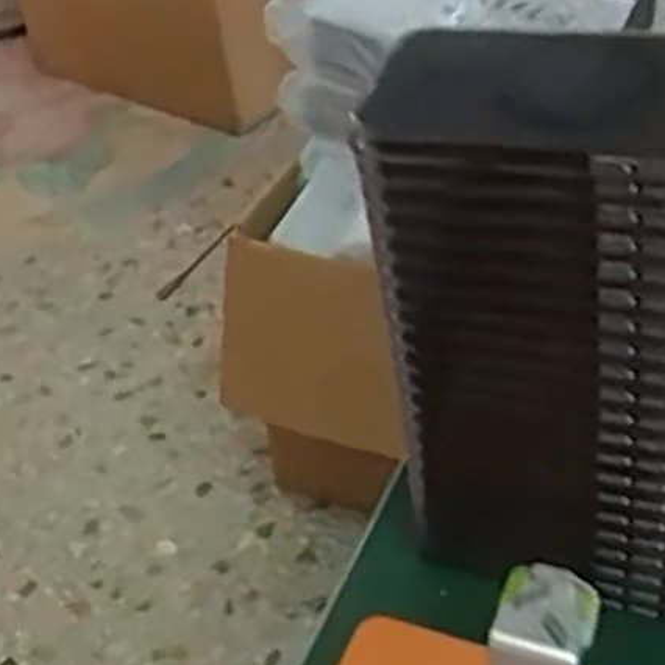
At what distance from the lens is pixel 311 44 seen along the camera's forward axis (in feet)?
4.552

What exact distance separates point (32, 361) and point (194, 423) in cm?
36.0

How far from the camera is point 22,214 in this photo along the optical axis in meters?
2.298

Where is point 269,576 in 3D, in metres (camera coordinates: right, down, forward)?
(-0.084, 0.325, 1.465)

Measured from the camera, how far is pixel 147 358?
1869 mm

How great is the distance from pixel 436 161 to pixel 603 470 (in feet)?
0.452

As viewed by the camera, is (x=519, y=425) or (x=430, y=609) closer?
(x=519, y=425)

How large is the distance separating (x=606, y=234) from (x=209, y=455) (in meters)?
1.320

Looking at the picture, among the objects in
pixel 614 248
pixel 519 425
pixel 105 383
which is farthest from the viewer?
pixel 105 383

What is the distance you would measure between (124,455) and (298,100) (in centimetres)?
60.3

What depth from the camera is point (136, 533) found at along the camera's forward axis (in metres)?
1.534

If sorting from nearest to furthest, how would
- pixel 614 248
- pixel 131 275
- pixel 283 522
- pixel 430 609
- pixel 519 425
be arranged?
pixel 614 248, pixel 519 425, pixel 430 609, pixel 283 522, pixel 131 275

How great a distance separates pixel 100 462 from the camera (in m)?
1.668

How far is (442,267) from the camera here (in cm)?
41.1

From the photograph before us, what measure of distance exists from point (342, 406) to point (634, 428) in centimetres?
84.6

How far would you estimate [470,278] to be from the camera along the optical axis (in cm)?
40.8

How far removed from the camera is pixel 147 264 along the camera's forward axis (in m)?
2.059

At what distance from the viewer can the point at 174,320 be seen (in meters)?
1.966

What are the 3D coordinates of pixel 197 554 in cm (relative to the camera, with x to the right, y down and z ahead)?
(-18.4, 30.3, 149.7)

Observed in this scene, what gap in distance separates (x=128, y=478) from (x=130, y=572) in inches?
8.31

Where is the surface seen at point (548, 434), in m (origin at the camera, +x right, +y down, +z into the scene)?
(0.083, 0.040, 0.431)

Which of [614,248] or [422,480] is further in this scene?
[422,480]

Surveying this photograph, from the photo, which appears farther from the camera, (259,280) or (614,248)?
(259,280)
